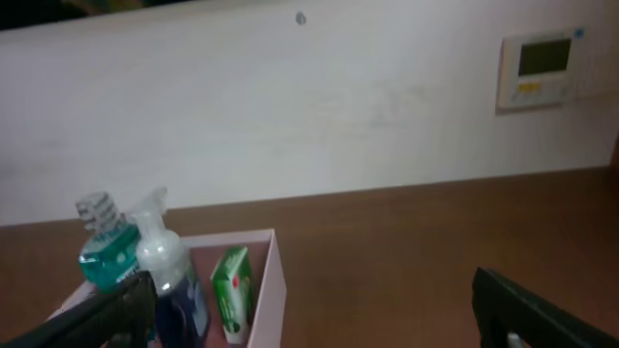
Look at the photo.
For the green packet to get to the wall thermostat, it must be dragged across the image to the right.
Vertical direction in the photo, the green packet to the wall thermostat: up.
toward the wall thermostat, the camera-relative depth direction for the green packet: farther
